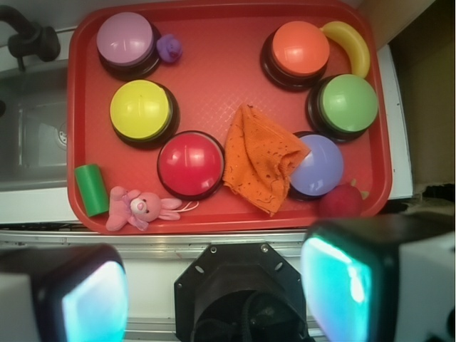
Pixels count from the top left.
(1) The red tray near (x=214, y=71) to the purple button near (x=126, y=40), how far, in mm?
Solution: ~115 mm
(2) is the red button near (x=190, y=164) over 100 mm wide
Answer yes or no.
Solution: No
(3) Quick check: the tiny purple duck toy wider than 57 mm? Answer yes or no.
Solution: No
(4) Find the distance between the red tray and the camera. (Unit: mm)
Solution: ~308 mm
